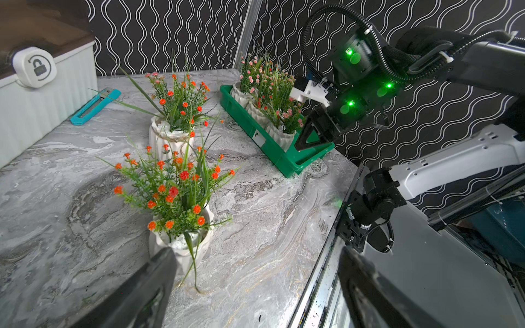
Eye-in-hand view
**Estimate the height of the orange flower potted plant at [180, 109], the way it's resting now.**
0.16 meters.

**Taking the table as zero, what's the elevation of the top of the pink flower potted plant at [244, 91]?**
0.16 meters.

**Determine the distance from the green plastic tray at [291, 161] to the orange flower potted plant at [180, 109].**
0.30 meters.

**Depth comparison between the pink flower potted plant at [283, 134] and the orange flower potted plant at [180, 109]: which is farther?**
The pink flower potted plant.

